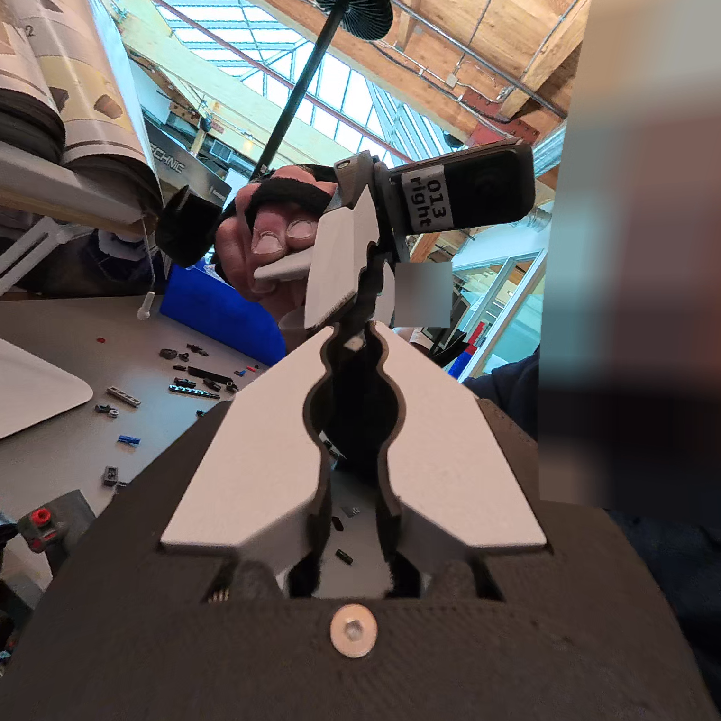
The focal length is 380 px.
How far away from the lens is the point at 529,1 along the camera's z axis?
9.803ft

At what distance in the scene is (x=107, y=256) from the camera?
1.853 feet

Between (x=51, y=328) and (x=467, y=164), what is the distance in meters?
0.462

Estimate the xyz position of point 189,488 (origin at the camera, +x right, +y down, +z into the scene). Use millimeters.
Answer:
(-32, 24, 72)

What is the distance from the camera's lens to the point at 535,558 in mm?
61

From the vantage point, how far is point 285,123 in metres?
1.588

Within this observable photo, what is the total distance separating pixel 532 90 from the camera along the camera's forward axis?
3.257 meters

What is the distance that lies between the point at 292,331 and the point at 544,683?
172 mm

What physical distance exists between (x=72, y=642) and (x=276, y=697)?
30 mm

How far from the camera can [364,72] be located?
13.233ft

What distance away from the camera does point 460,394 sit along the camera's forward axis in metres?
0.097

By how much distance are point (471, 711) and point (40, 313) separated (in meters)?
0.564

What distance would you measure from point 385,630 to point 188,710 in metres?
0.024

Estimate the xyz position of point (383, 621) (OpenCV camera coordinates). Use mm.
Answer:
(3, 34, 50)

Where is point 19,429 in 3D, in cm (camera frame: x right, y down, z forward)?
(-24.2, 4.9, 26.9)

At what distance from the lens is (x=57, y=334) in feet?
1.376

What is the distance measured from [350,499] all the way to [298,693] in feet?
1.339

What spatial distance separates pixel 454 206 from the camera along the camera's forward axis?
245 millimetres
